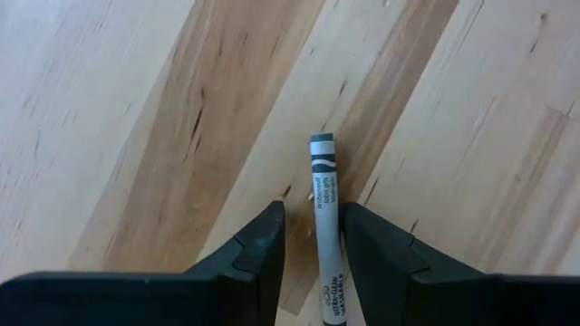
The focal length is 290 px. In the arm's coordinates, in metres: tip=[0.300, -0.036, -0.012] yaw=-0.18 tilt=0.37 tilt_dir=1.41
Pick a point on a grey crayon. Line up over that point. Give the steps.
Grey crayon: pixel (325, 208)
Going straight down, the gripper lands at: (319, 216)
Gap right in the image ~ 0.001 m
Gap up in the image ~ 0.004 m
Image right, in the arm's axes = (cos(yaw), sin(yaw)) = (cos(-0.18), sin(-0.18)) = (0.984, -0.179)
Image up, in the arm's axes = (-sin(yaw), cos(yaw)) = (0.179, 0.984)
Move = gap right * image right + gap up * image up = 0.001 * (0.984, -0.179) + 0.004 * (0.179, 0.984) = (0.002, 0.004) m
Target = tip + move = (0.300, -0.036) + (0.002, 0.004) = (0.302, -0.032) m
Length of the move = sqrt(0.002**2 + 0.004**2) = 0.004 m
Lined up before the move (within 0.02 m)? 0.004 < 0.02, so yes
